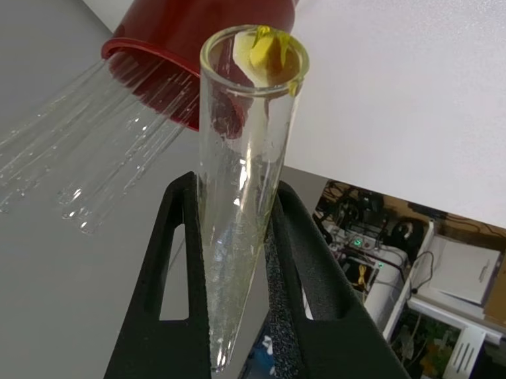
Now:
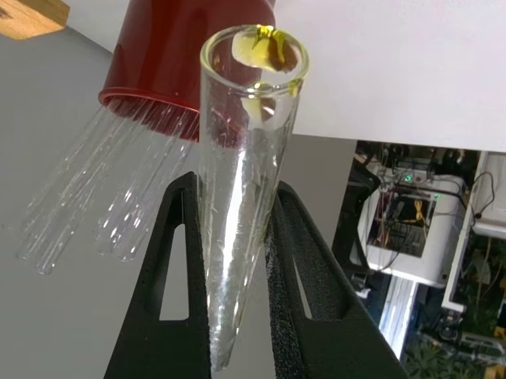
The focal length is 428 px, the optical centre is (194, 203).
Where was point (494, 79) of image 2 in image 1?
[477, 135]
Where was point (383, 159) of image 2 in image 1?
[338, 220]
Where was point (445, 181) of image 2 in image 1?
[390, 252]
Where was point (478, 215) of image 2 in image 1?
[414, 291]
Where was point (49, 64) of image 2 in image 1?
[48, 26]
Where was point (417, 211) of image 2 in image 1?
[360, 275]
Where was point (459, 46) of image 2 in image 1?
[454, 93]
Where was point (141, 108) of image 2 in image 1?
[144, 70]
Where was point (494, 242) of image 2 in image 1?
[423, 320]
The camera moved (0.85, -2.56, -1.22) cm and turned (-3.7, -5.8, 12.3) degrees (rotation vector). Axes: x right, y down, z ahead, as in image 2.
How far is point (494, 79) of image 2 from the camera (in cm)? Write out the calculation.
Same point in image 1: (477, 135)
Lens distortion: small
Corrected for the turn = (477, 135) rotated by (3.7, 5.8, -12.3) degrees = (523, 31)
Parallax in y = 31 - 79 = -48 px
Pixels from centre = 31 - 203 = -172 px
Depth = (focal length * move down - pixels from centre * move ahead) / parallax = (428 * (-2.56) - (-172) * (-1.22)) / (-48) = (-1095.68 - 209.84) / (-48) = -1305.52 / (-48) = 27.2 cm
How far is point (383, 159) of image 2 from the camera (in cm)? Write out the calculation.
Same point in image 1: (338, 220)
Lens distortion: small
Corrected for the turn = (338, 220) rotated by (3.7, 5.8, -12.3) degrees = (385, 156)
Parallax in y = 156 - 159 = -3 px, too small to triangulate
Estimated depth ≈ 281.1 cm
